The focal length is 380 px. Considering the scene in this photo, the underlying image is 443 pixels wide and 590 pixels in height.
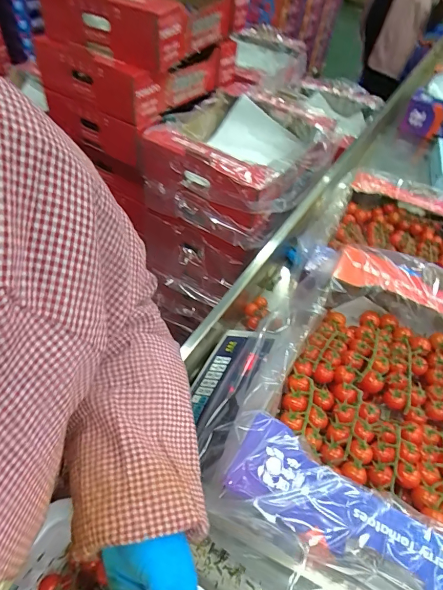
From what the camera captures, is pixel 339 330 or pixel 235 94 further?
pixel 235 94

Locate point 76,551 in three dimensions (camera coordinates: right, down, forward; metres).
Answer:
(-0.105, 0.185, 0.266)

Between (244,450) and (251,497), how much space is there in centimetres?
4.4

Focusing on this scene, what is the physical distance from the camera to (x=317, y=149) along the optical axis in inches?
36.68

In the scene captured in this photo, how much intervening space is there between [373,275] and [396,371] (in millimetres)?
137

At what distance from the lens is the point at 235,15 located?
3.238ft

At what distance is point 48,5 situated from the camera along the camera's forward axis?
84.1 centimetres

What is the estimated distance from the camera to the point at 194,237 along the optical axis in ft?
3.16

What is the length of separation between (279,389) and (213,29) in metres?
0.89

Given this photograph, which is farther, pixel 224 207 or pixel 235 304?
pixel 224 207

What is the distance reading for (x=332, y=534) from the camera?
316 mm

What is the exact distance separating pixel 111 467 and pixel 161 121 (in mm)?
823

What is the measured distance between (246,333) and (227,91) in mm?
734

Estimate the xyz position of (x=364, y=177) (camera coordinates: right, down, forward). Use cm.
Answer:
(34.2, -28.0, 94.7)

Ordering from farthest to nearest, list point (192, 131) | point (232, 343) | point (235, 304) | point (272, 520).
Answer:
point (192, 131) > point (235, 304) > point (232, 343) > point (272, 520)

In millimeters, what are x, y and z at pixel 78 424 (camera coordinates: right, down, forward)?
(-119, 108, 311)

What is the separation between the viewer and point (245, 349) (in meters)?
0.62

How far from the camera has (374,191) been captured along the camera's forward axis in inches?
36.87

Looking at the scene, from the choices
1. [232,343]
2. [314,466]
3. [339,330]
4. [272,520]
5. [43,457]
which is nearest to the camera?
[43,457]

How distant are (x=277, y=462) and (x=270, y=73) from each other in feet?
4.31

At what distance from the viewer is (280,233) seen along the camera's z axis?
818 mm

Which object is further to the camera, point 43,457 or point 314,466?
point 314,466

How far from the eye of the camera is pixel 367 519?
0.33 meters
